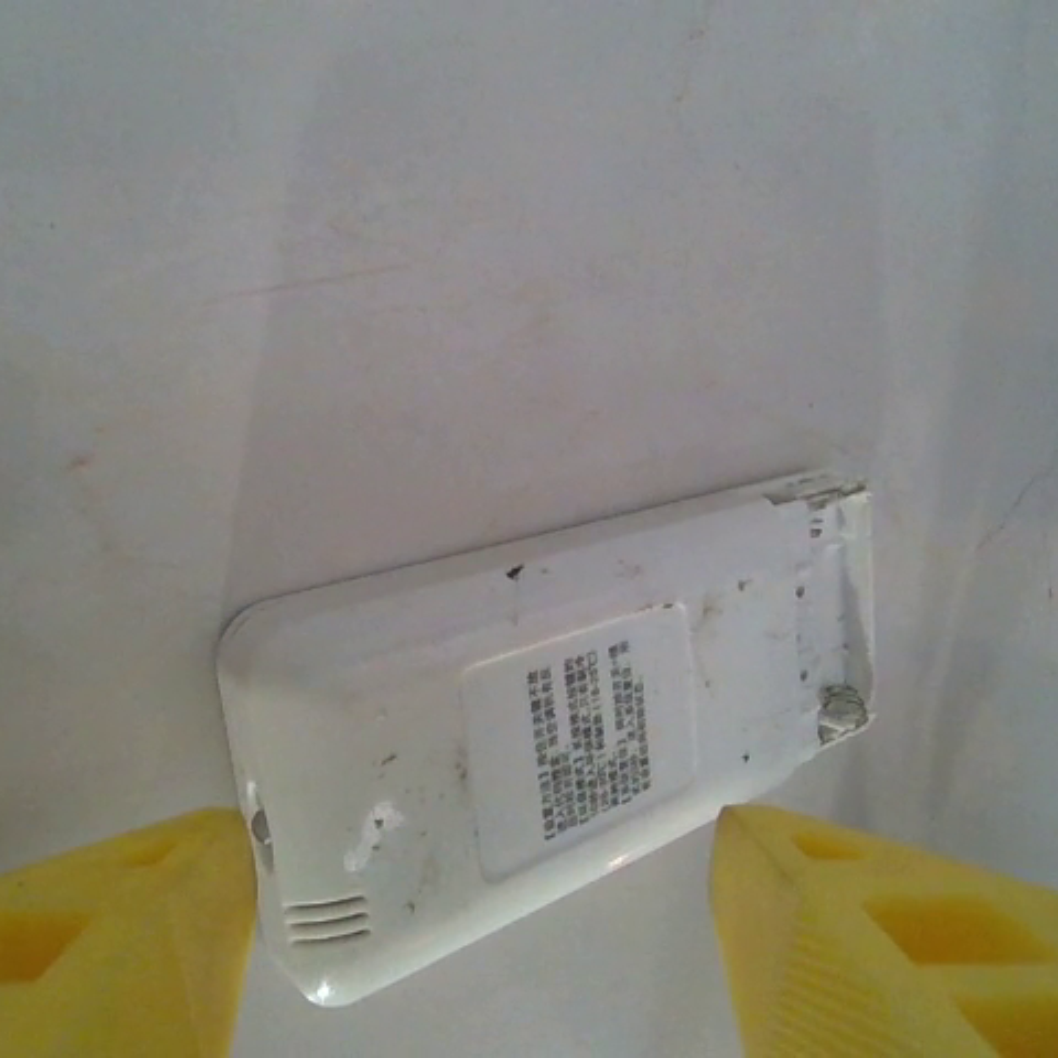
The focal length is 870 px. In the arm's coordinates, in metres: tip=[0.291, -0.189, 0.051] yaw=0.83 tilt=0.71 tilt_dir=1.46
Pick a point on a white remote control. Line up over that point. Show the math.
White remote control: at (556, 739)
Spot straight below the gripper: (408, 805)
Gap right in the picture: about 0.024 m
Gap up in the picture: about 0.005 m
Picture right, in the arm's axes = (cos(yaw), sin(yaw)) = (cos(0.83), sin(0.83)) = (0.675, 0.738)
Picture up, in the arm's axes = (-sin(yaw), cos(yaw)) = (-0.738, 0.675)
Move = gap right * picture right + gap up * picture up = 0.024 * (0.675, 0.738) + 0.005 * (-0.738, 0.675) = (0.013, 0.021) m
New position = tip + move = (0.291, -0.189) + (0.013, 0.021) = (0.304, -0.168) m
Length of the move = sqrt(0.013^2 + 0.021^2) = 0.025 m
Lined up already (within 0.02 m)? 0.025 >= 0.02, so no
